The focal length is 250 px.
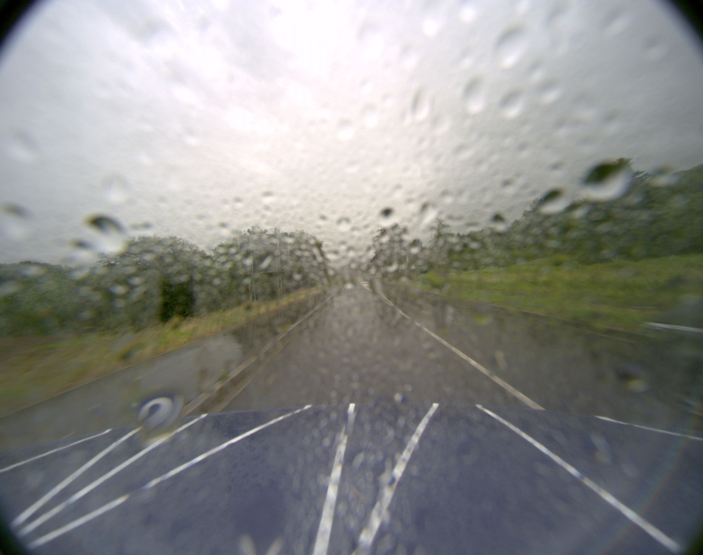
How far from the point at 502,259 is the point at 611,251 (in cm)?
2552

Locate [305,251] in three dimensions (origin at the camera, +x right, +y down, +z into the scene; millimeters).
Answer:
(-10681, -6461, 55228)

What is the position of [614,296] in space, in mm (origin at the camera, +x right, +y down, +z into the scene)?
(10370, 654, 9791)

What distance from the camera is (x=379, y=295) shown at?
18.1 m

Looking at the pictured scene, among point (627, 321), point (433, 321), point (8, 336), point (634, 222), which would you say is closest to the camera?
point (627, 321)

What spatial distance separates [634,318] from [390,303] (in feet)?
28.7

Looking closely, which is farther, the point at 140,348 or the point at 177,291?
the point at 177,291

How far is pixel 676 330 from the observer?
192 inches

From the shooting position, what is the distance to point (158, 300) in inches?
997

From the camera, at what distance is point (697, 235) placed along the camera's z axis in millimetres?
37836

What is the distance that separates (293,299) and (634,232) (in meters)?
52.7

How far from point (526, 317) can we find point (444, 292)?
27.7 ft

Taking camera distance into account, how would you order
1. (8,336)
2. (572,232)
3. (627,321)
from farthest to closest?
(572,232) > (8,336) > (627,321)

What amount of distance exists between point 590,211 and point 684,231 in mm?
15175

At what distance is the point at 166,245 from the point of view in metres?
26.6

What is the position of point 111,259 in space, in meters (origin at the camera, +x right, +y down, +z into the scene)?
(-24.44, -2.14, 25.03)

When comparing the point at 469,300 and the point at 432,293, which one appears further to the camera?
the point at 432,293

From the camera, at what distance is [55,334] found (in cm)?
3381

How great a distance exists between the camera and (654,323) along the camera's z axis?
5.05 meters

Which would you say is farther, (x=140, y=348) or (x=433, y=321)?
(x=433, y=321)

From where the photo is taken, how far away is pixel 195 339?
20.6ft

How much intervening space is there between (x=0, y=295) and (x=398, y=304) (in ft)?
287

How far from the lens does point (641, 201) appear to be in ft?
130
